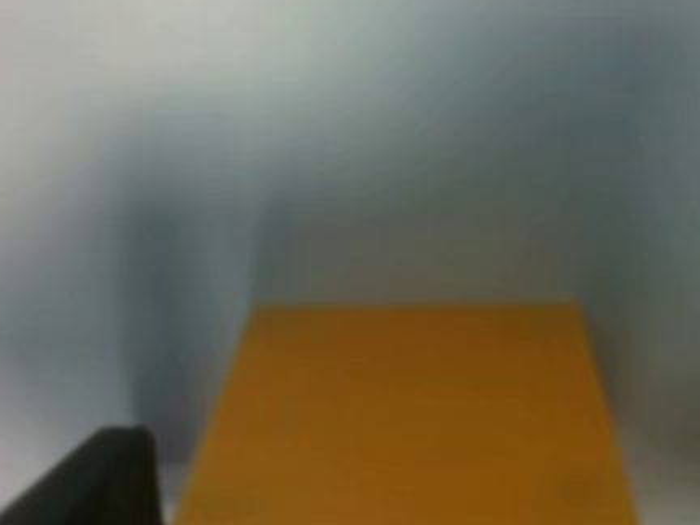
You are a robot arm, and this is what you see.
From the viewpoint of this photo, the spot at pixel (535, 20) is 10.2cm away.
Of the two, the orange cube seen at (407, 448) and the spot at pixel (117, 250), the farther is the spot at pixel (117, 250).
The camera sees the spot at pixel (388, 266) at a depth of 11.5cm.
The image puts the spot at pixel (285, 195) at a depth of 11.3cm.
The vector from the orange cube seen at (407, 448) to the spot at pixel (26, 91) has a length of 5.7cm.
